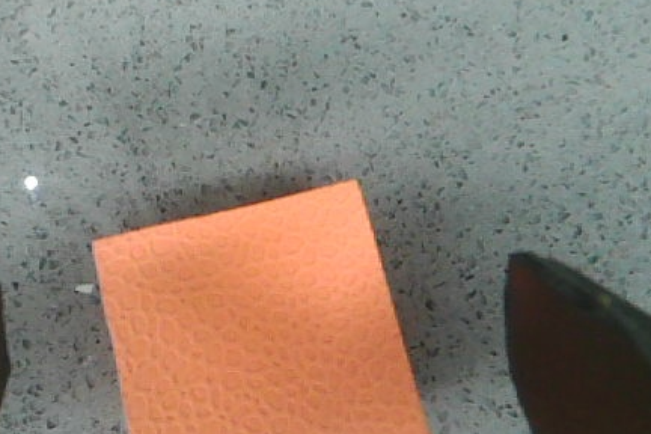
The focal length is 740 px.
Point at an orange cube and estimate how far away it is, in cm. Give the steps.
Pixel: (270, 386)
Opposite edges: (123, 389), (397, 324)
Span in pixels = sqrt((397 - 123)^2 + (389 - 324)^2) = 282 px
Physical span: about 5.7 cm
Depth = focal length * physical span / span in pixels = 740 * 5.7 / 282 = 15.0 cm
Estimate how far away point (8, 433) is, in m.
0.20
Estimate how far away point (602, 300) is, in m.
0.09
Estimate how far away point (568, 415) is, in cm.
9.1
